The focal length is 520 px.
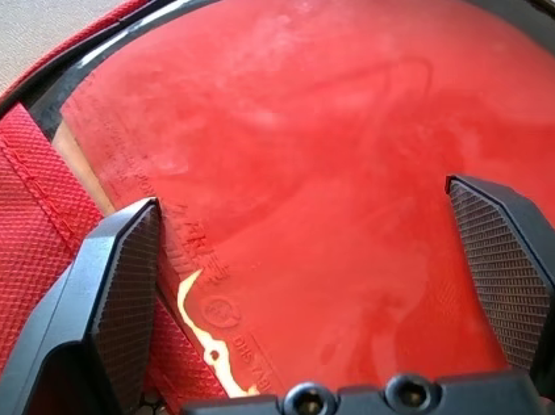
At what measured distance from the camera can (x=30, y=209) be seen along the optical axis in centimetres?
11.7

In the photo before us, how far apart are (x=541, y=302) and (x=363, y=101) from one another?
73mm

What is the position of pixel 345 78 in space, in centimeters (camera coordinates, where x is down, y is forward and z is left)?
(-3.5, 13.8, -1.8)

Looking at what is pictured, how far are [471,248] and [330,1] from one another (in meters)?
0.08

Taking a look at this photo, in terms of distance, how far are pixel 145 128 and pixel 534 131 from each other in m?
0.10

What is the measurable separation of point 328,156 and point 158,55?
55 mm

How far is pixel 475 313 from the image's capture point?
11.2 centimetres

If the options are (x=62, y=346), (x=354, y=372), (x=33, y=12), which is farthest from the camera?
(x=33, y=12)

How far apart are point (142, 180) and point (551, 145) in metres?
0.10

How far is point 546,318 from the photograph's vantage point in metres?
0.08

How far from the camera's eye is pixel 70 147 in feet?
0.43

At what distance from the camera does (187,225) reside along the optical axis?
12.2cm

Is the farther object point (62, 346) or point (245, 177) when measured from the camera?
point (245, 177)

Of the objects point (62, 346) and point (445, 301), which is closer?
point (62, 346)

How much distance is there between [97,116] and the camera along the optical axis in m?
0.13

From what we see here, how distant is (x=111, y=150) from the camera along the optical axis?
131 mm

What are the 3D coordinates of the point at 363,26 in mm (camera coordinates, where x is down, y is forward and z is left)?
(-52, 145, -25)

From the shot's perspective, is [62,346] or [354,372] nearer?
[62,346]

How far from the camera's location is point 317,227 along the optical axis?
0.399 ft

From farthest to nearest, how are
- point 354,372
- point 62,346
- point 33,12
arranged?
point 33,12, point 354,372, point 62,346

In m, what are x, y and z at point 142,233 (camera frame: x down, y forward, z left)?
(0.005, 0.109, 0.028)

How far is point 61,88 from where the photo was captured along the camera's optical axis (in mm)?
139

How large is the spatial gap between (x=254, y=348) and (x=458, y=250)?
5.1 cm
